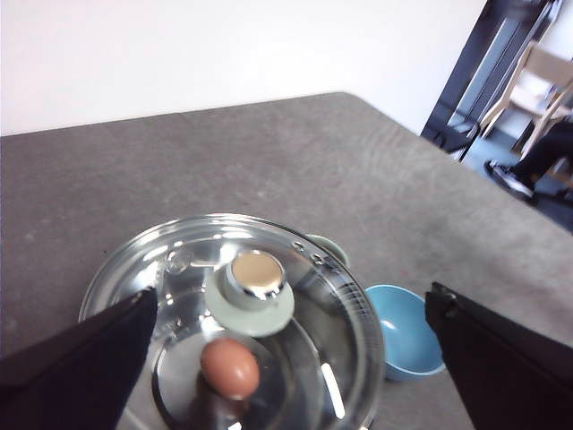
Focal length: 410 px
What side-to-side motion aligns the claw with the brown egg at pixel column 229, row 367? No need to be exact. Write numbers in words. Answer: Left six centimetres.
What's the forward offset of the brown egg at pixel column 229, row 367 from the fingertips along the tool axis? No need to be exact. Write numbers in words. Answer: Seventeen centimetres.
